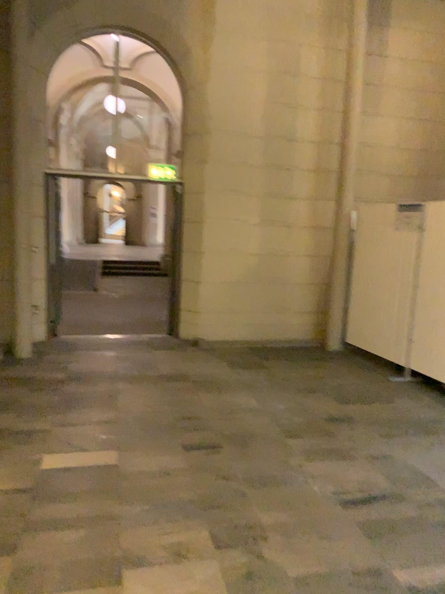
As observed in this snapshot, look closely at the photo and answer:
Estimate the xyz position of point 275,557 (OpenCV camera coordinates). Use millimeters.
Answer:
(267, 1309, 2414)

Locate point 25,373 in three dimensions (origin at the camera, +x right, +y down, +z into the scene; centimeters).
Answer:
(-198, 84, 495)

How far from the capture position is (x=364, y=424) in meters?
4.11

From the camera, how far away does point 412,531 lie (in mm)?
2682

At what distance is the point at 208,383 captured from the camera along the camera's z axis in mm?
4941

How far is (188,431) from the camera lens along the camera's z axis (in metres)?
3.82

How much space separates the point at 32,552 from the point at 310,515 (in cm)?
148

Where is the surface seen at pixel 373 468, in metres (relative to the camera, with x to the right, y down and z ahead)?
(1.04, 1.22, 3.36)

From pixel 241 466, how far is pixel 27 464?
1402mm

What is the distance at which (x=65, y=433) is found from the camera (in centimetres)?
367

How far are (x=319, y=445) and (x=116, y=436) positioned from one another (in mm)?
1530

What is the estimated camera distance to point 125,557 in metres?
2.36

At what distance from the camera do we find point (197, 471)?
322 cm

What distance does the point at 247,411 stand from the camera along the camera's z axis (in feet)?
14.1

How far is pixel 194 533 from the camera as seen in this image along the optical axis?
256 centimetres
